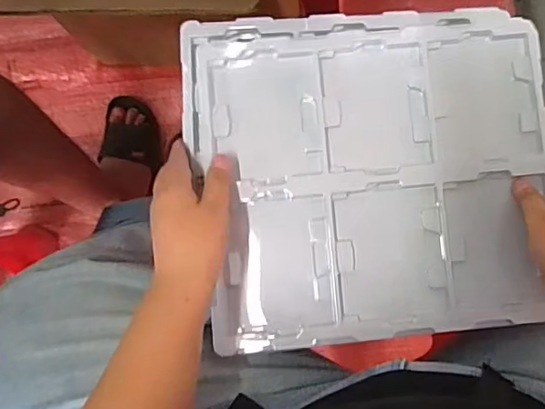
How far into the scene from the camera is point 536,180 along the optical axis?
441 millimetres

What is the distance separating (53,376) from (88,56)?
70.9cm

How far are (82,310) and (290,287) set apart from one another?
182mm

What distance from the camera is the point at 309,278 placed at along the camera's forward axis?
0.470 metres

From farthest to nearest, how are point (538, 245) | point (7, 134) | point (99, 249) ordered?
1. point (7, 134)
2. point (99, 249)
3. point (538, 245)

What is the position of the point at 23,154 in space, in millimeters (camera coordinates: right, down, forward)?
(-351, -74, 828)

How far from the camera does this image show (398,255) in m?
0.461

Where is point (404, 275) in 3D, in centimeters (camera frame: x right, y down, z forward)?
(12.0, 6.4, 45.8)

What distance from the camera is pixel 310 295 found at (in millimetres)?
469

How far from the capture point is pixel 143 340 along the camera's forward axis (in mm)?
386

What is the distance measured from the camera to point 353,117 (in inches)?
18.81

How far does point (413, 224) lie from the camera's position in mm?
459

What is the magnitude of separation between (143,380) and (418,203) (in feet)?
0.853

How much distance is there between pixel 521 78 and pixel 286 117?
0.741 ft

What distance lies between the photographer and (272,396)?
44.7cm

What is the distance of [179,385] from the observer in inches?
14.91

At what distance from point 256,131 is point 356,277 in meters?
0.164

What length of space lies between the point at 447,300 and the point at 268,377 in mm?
176

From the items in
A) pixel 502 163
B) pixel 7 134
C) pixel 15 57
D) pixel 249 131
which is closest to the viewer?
pixel 502 163

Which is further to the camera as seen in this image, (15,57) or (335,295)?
(15,57)

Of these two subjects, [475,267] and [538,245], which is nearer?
[538,245]

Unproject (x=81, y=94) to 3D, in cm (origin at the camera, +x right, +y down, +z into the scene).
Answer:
(-36.0, -21.6, 108.3)
